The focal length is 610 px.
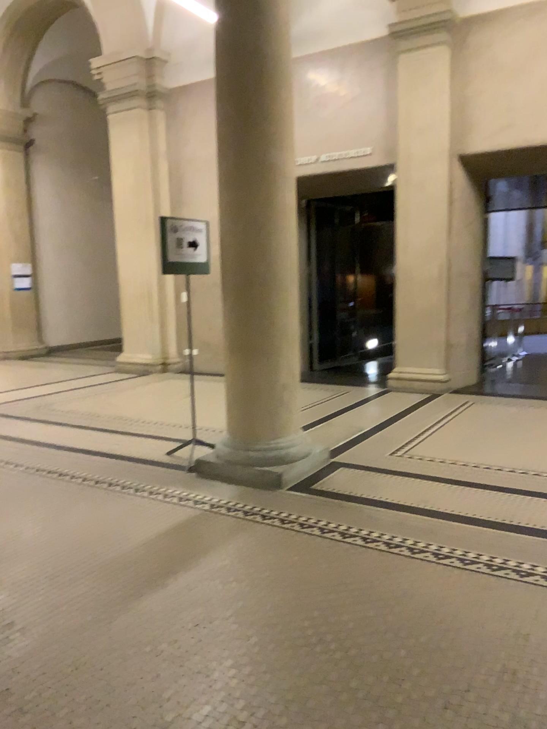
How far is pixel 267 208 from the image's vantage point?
393cm

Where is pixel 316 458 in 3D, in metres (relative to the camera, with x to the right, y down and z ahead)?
(0.31, 0.72, 4.29)

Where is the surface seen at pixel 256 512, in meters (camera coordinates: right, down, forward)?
(-0.09, 0.90, 3.48)

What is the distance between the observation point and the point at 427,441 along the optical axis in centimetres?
475

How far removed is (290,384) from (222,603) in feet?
6.08

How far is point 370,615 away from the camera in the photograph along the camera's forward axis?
7.83 feet

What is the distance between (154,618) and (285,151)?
2.87 metres

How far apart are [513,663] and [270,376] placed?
2359 millimetres

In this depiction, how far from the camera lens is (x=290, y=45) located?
3.91 meters

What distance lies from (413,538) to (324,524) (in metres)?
0.48

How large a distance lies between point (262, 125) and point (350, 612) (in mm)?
2908

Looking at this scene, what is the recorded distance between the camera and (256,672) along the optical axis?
6.80ft

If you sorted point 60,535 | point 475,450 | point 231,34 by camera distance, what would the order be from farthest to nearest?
point 475,450 > point 231,34 > point 60,535

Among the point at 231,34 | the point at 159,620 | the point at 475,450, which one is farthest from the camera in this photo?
the point at 475,450

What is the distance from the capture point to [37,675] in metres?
2.08

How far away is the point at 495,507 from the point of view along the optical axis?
3.45m

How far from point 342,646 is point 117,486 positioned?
2.18 meters

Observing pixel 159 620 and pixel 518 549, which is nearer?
pixel 159 620

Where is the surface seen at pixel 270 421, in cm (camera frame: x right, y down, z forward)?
(-1, 44, 415)

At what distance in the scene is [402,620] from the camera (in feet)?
7.69

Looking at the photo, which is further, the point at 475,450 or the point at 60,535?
the point at 475,450

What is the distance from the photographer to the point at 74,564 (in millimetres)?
2881

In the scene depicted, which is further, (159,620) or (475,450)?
(475,450)
